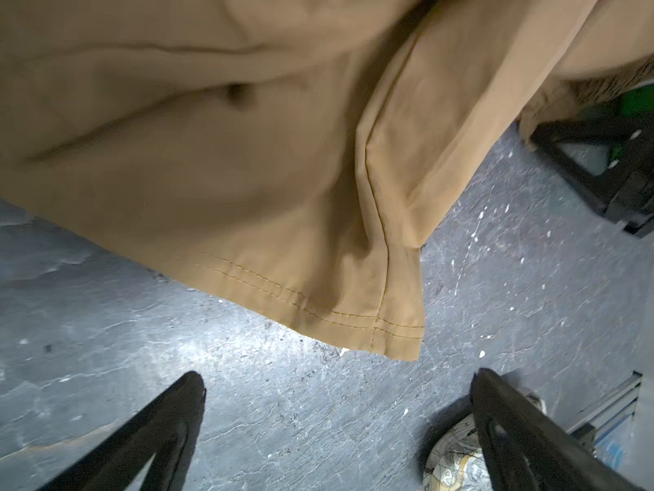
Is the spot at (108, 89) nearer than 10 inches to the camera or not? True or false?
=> true
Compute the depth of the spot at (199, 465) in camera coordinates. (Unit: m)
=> approx. 0.163 meters
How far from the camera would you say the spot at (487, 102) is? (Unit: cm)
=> approx. 13.9 centimeters
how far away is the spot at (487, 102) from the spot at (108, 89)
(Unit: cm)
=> approx. 17.8 centimeters
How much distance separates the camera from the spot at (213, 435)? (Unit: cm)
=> approx. 16.3 centimeters
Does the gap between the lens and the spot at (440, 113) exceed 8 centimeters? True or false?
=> true
